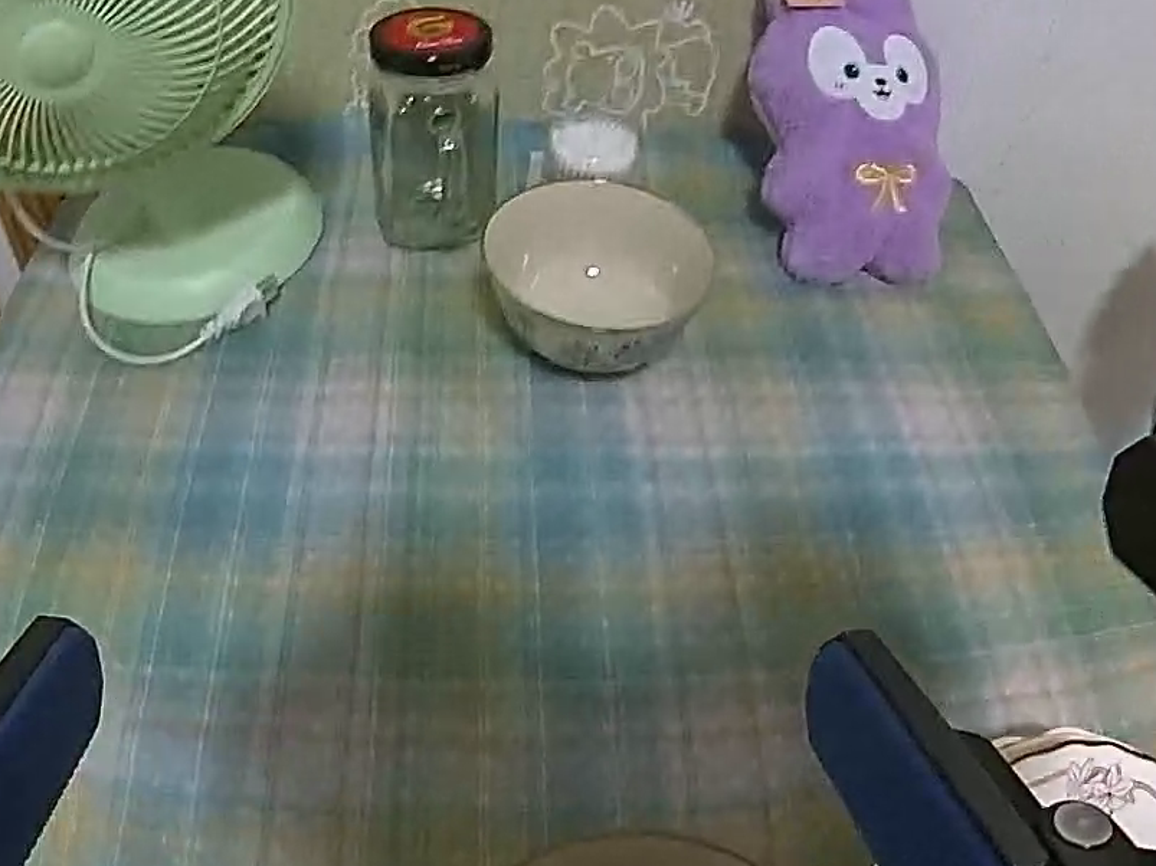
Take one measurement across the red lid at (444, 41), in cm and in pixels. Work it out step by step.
Actual size ≈ 6.9 cm
Endpoints: (369, 41), (493, 41)
Apparent size = 493 − 369 = 124 px
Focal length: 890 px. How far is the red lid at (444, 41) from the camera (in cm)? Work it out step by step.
Depth = focal length × actual size / apparent size = 890 × 6.9 / 124 = 49.5 cm
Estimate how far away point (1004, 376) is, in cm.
48.1
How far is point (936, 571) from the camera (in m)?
0.392
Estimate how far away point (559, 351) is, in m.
0.441
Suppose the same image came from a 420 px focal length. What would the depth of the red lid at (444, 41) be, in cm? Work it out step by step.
Depth = focal length × actual size / apparent size = 420 × 6.9 / 124 = 23.4 cm
